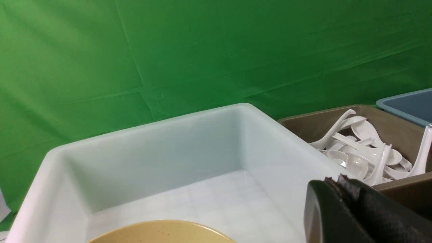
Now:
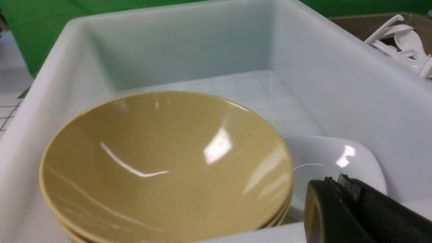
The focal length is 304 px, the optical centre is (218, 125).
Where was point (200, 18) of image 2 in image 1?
[172, 134]
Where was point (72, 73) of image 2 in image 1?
[48, 215]
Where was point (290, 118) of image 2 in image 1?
[267, 223]
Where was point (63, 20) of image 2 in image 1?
[44, 151]
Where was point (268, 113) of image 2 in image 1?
[246, 220]
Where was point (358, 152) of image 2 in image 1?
out of view
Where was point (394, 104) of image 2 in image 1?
hidden
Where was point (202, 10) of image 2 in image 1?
[174, 128]
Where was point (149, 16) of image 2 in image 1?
[124, 138]
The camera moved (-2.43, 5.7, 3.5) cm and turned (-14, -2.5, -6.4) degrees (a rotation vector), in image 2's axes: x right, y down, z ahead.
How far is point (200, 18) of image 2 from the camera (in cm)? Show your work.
In image 1: (172, 134)
Lens distortion: small
Corrected for the turn = (172, 134) rotated by (14, 2.5, 6.4) degrees = (188, 54)
Disparity in y = 54 - 18 = 36 px
Pixels from centre = 54 - 125 = -71 px
Depth = (focal length * move down - pixels from centre * move ahead) / disparity = (304 * 5.7 - (-71) * 3.5) / 36 = (1732.8 - (-248.5)) / 36 = 1981.3 / 36 = 55.0 cm
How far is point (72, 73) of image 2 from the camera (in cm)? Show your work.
In image 1: (48, 215)
Lens distortion: small
Corrected for the turn = (48, 215) rotated by (14, 2.5, 6.4) degrees = (66, 120)
Disparity in y = 120 - 73 = 47 px
Pixels from centre = 120 - 125 = -5 px
Depth = (focal length * move down - pixels from centre * move ahead) / disparity = (304 * 5.7 - (-5) * 3.5) / 47 = (1732.8 - (-17.5)) / 47 = 1750.3 / 47 = 37.2 cm
